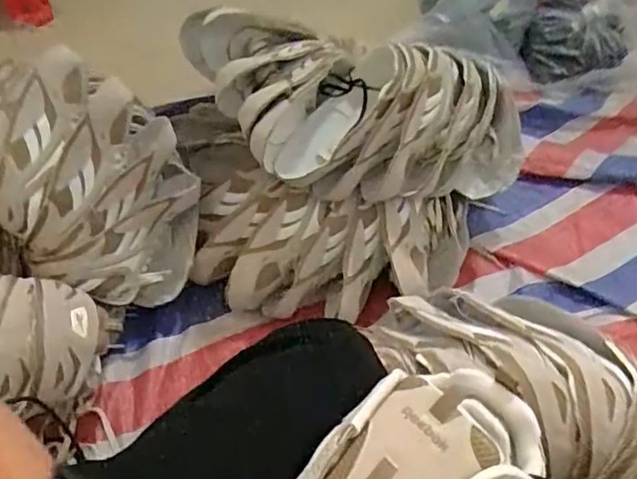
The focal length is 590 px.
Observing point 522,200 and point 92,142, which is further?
point 522,200

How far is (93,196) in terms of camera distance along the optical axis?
73.1 centimetres

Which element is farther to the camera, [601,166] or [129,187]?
[601,166]

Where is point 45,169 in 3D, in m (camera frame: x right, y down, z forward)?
(-0.334, -0.086, 0.724)

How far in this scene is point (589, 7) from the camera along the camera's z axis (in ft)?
3.953

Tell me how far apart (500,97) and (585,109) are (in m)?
0.446

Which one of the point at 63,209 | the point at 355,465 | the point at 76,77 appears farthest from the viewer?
the point at 76,77

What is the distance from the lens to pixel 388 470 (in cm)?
33.7

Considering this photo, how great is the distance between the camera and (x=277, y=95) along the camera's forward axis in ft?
2.491

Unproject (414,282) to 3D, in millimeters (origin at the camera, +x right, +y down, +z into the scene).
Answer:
(134, 61, 822)

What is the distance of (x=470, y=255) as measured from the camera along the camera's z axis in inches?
35.80

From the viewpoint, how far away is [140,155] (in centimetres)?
72.6

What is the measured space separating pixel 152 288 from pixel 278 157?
0.257 m

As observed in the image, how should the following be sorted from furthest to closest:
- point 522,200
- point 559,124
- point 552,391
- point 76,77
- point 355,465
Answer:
1. point 559,124
2. point 522,200
3. point 76,77
4. point 552,391
5. point 355,465

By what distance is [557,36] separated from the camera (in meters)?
1.278

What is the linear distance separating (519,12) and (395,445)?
1190mm

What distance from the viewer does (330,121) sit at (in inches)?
34.34

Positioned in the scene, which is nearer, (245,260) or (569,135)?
(245,260)

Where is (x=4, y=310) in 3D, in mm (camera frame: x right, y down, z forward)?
(-341, 77, 642)

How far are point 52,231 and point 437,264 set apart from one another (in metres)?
0.526

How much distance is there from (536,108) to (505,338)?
802 millimetres

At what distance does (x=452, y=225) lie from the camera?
2.910 ft

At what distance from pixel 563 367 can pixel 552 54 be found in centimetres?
98.8
